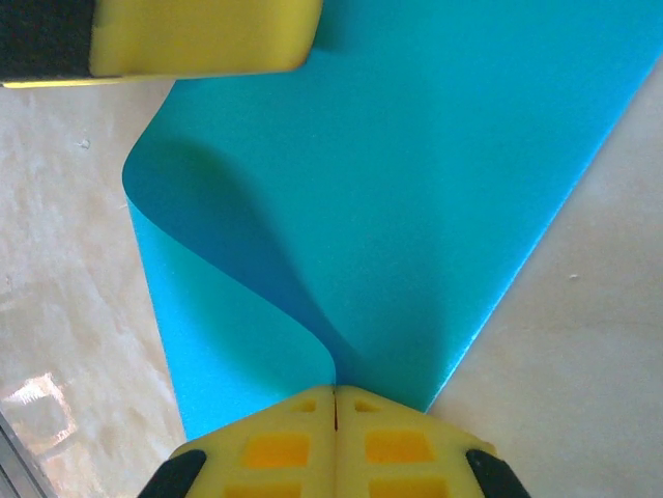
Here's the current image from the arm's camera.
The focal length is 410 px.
1. What's the z-distance of the spot at (x=228, y=459) from the camera (metres)? Tell me briefly.
Maybe 0.062 m.
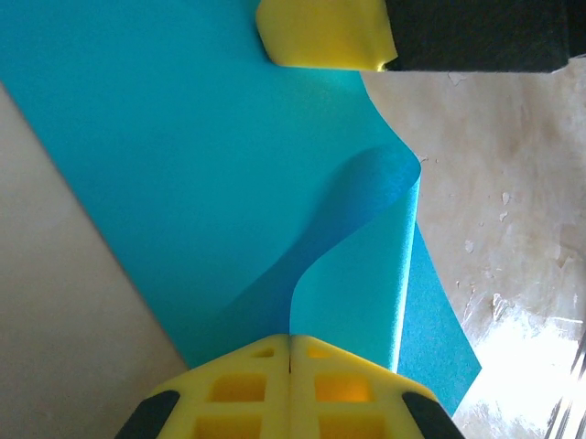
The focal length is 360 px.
2. What's the z-distance of the spot at (x=227, y=183) from the camera (metres)? Tell me briefly.
Maybe 0.093 m.
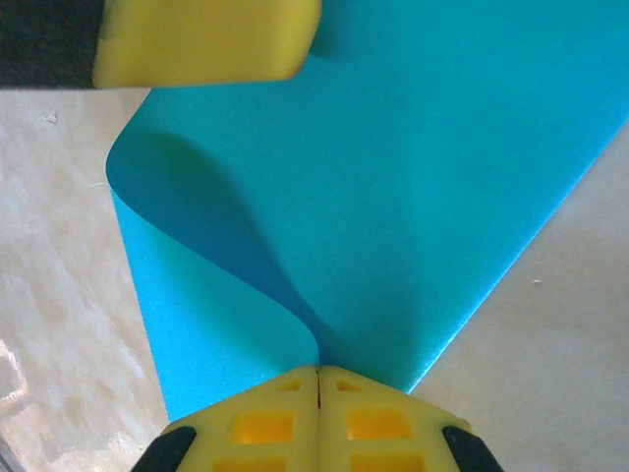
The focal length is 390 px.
3. What's the z-distance of the spot at (x=269, y=258) from the camera (metres)? Tell me briefly.
Maybe 0.094 m.
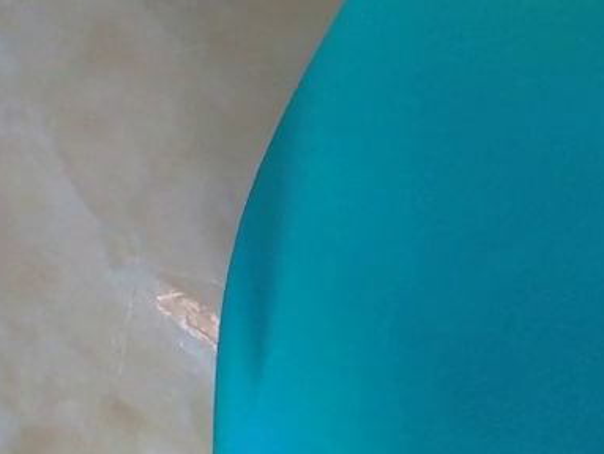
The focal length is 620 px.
4. What's the z-distance of the spot at (x=519, y=221) from the camera (metres)? Tell me briefly.
Maybe 0.103 m.
